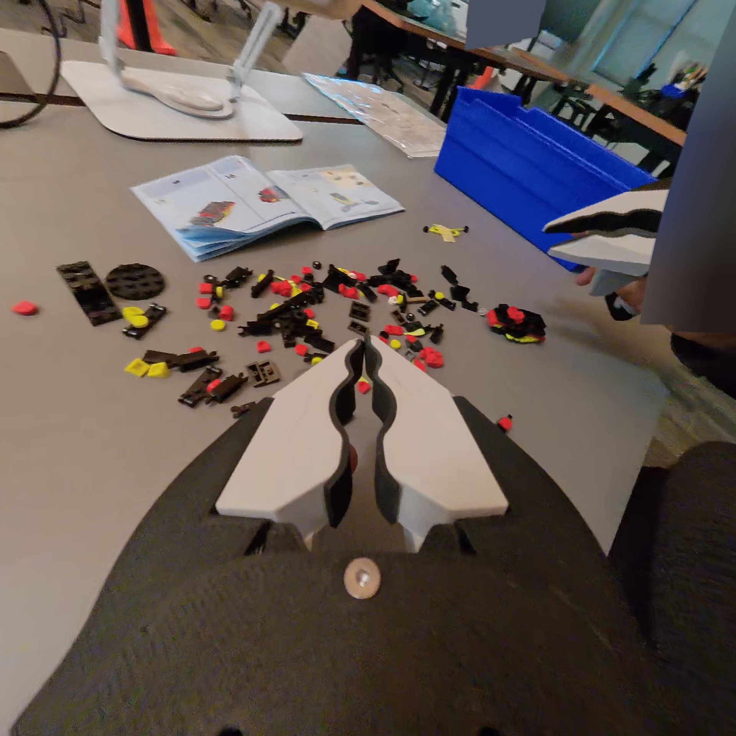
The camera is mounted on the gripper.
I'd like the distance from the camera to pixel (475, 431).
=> Around 83 millimetres.
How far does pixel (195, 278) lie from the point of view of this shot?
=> Around 226 millimetres.
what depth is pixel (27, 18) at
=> Around 1879 millimetres.
